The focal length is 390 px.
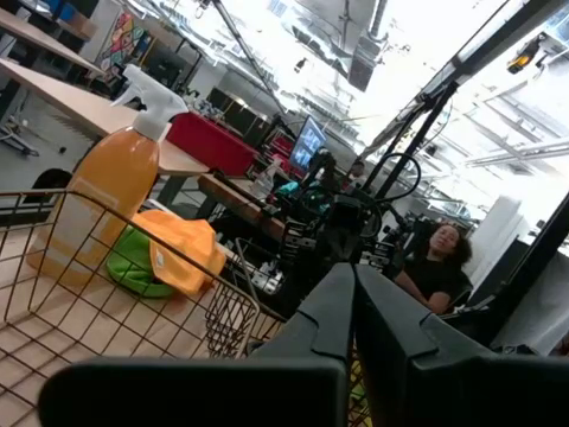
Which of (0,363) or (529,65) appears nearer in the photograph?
(0,363)

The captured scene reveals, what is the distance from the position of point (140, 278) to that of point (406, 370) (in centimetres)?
53.1

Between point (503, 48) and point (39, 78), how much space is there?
249.1 centimetres

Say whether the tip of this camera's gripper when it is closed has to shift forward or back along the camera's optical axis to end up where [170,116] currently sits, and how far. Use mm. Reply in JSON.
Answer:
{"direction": "forward", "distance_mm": 361}

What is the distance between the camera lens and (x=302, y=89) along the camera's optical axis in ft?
18.278

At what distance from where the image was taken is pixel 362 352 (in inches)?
3.47

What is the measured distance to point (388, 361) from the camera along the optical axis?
6.9 cm

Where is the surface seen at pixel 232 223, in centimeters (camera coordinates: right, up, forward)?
(-27.3, -5.5, 210.8)

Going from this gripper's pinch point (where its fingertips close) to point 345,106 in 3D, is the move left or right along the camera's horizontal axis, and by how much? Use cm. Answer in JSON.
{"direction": "right", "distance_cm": 86.9}

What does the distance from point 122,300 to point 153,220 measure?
0.439 ft

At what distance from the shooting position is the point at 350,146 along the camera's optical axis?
555.5 centimetres

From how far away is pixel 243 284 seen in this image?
0.796m

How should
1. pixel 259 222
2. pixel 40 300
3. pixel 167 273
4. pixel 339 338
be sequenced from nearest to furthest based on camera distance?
pixel 339 338 → pixel 40 300 → pixel 167 273 → pixel 259 222

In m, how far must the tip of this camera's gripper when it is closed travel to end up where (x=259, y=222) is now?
1.806

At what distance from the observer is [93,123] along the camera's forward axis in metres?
1.490

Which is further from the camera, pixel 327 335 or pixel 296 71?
pixel 296 71

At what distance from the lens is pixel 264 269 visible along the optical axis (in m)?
0.912

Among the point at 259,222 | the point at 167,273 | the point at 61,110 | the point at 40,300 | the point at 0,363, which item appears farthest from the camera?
the point at 259,222

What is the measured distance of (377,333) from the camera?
2.99 inches

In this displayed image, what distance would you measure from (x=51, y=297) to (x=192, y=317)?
0.186 meters

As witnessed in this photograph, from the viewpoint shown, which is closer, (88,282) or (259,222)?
(88,282)

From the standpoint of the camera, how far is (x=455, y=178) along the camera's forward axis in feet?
17.458

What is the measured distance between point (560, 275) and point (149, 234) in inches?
150.11

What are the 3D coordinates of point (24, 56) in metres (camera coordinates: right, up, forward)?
(-2.130, 1.293, 3.362)

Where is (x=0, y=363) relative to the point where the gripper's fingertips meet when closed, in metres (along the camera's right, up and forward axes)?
(-0.251, -0.103, 0.225)

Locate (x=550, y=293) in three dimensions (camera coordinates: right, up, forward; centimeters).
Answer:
(231.7, -69.9, 311.0)

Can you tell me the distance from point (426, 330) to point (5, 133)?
4.155 m
